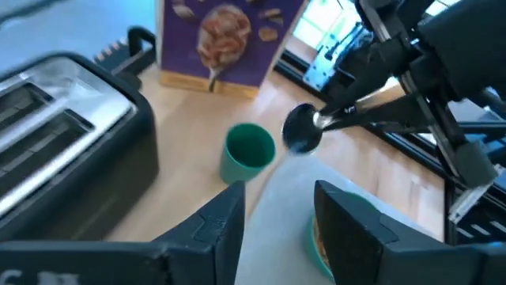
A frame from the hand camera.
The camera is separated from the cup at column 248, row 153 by 0.441 meters.
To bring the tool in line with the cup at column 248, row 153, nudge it left.
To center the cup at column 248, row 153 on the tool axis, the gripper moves 0.023 meters to the left and 0.109 meters down.
